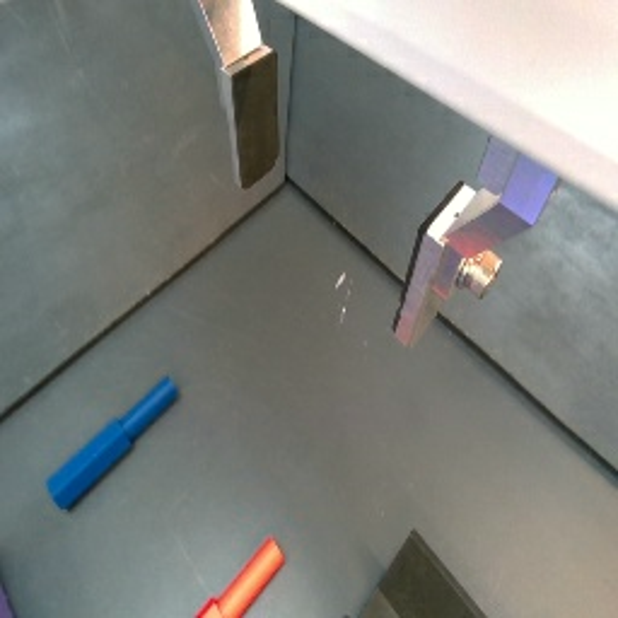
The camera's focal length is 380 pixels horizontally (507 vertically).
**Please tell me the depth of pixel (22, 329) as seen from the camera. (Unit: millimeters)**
Approx. 308 millimeters

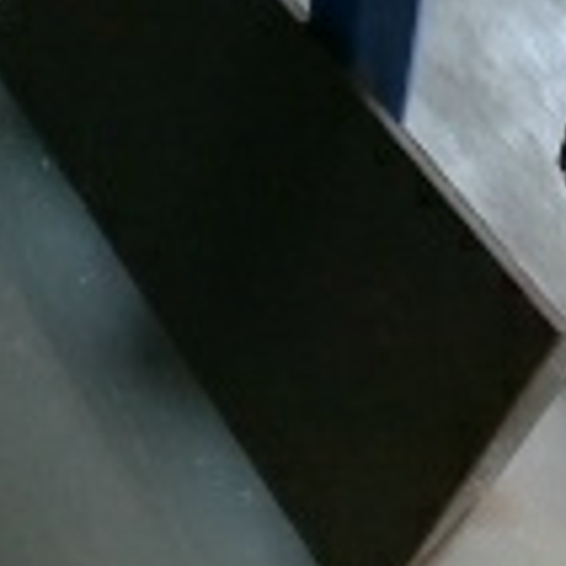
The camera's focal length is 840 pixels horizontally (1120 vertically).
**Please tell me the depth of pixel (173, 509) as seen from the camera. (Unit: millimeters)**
Approx. 127 millimeters

